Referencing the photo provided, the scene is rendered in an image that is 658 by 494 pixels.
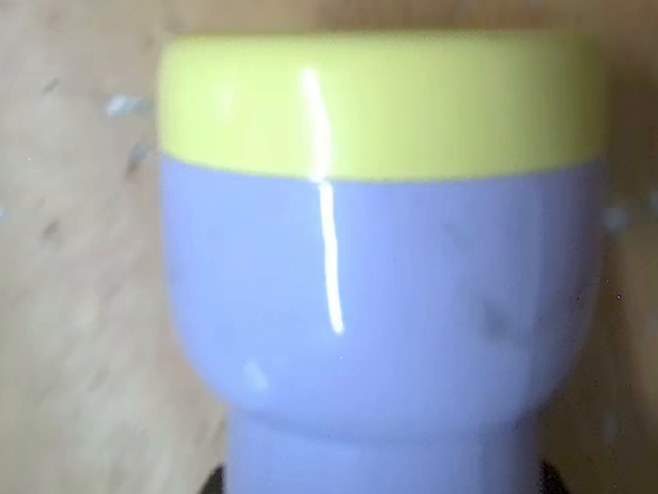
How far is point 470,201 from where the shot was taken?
2.43 inches

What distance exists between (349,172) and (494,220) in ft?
0.046

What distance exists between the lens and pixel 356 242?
0.063 metres

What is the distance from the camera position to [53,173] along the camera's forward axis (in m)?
0.107

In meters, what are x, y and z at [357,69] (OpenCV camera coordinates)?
(0.003, -0.015, 0.059)

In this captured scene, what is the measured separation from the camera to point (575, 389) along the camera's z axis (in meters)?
0.109

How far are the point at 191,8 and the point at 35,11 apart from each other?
0.079 ft

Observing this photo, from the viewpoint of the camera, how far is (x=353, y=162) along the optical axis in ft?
0.199

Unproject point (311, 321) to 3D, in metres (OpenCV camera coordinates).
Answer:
(-0.001, 0.006, 0.065)

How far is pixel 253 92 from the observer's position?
0.204 ft

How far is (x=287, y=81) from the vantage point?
0.198ft

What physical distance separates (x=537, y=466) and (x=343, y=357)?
0.091 ft

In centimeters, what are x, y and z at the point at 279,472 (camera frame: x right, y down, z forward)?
(-0.5, 2.0, 7.4)

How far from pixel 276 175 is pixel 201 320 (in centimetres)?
1.8

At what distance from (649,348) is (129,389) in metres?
0.080

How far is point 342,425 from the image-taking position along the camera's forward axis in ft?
0.222

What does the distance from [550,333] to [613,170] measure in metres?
0.044

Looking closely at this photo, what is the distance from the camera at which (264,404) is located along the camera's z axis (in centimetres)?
7.0
